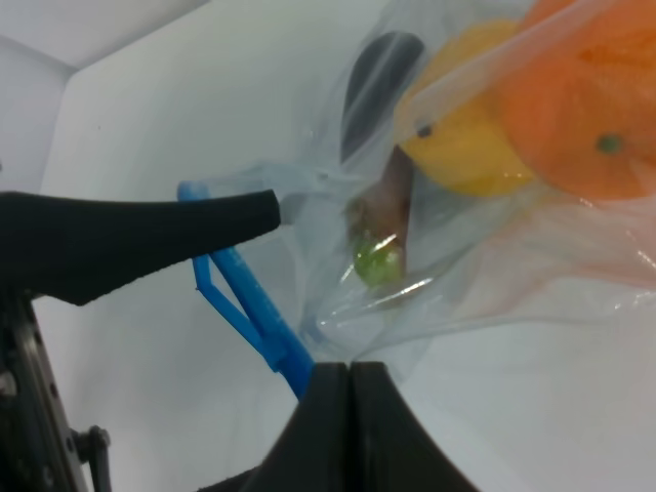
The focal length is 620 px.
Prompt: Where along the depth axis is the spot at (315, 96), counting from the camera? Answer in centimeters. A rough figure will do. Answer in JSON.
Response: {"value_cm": 42}

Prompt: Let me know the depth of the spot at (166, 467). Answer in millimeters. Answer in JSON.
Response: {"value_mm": 453}

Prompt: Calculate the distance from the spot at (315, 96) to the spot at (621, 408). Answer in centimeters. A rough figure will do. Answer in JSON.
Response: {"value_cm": 27}

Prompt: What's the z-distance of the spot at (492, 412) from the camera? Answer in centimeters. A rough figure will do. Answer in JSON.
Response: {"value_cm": 29}

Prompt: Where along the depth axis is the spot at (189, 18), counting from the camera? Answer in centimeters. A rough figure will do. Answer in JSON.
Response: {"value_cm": 57}

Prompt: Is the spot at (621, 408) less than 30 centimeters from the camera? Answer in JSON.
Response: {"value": true}

